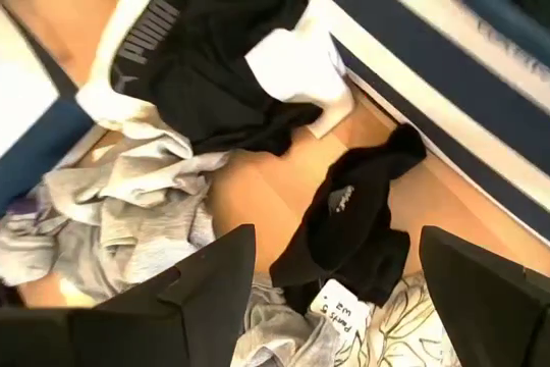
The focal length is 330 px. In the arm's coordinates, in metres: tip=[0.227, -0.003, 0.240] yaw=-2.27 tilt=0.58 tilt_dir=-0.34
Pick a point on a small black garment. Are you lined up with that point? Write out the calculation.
Small black garment: pixel (346, 248)
Where the gripper would land: (372, 244)
Error right in the image ≈ -0.020 m
Error up in the image ≈ -0.004 m
Image right, in the arm's axes = (cos(yaw), sin(yaw)) = (cos(-2.27), sin(-2.27)) = (-0.644, -0.765)
Image up, in the arm's axes = (-sin(yaw), cos(yaw)) = (0.765, -0.644)
Move = error right × image right + error up × image up = -0.020 × (-0.644, -0.765) + (-0.004) × (0.765, -0.644) = (0.010, 0.018) m
New position = tip + move = (0.227, -0.003) + (0.010, 0.018) = (0.237, 0.015) m
Distance to move = √(0.010² + 0.018²) = 0.021 m
Lined up (within 0.02 m)? 0.021 ≥ 0.02, so no
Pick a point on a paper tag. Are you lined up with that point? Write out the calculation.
Paper tag: pixel (337, 305)
Where the gripper would land: (372, 244)
Error right in the image ≈ -0.034 m
Error up in the image ≈ -0.057 m
Image right, in the arm's axes = (cos(yaw), sin(yaw)) = (cos(-2.27), sin(-2.27)) = (-0.644, -0.765)
Image up, in the arm's axes = (-sin(yaw), cos(yaw)) = (0.765, -0.644)
Move = error right × image right + error up × image up = -0.034 × (-0.644, -0.765) + (-0.057) × (0.765, -0.644) = (-0.022, 0.063) m
New position = tip + move = (0.227, -0.003) + (-0.022, 0.063) = (0.205, 0.060) m
Distance to move = √((-0.022)² + 0.063²) = 0.067 m
Lined up (within 0.02 m)? 0.067 ≥ 0.02, so no
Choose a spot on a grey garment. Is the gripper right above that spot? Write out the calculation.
Grey garment: pixel (289, 350)
Where the gripper would land: (372, 244)
Error right in the image ≈ -0.075 m
Error up in the image ≈ -0.094 m
Image right, in the arm's axes = (cos(yaw), sin(yaw)) = (cos(-2.27), sin(-2.27)) = (-0.644, -0.765)
Image up, in the arm's axes = (-sin(yaw), cos(yaw)) = (0.765, -0.644)
Move = error right × image right + error up × image up = -0.075 × (-0.644, -0.765) + (-0.094) × (0.765, -0.644) = (-0.024, 0.118) m
New position = tip + move = (0.227, -0.003) + (-0.024, 0.118) = (0.203, 0.115) m
Distance to move = √((-0.024)² + 0.118²) = 0.120 m
Lined up (within 0.02 m)? 0.120 ≥ 0.02, so no
